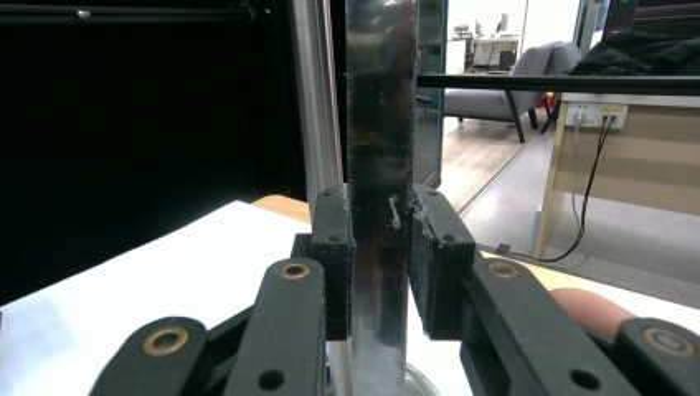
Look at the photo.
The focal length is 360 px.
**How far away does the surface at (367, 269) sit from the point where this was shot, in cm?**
~9.1 cm

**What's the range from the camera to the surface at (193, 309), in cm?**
~39.4 cm

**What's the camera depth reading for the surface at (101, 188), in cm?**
~105.0 cm

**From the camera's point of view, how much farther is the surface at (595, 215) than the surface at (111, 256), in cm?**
~74.2 cm

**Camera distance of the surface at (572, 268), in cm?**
~148.1 cm

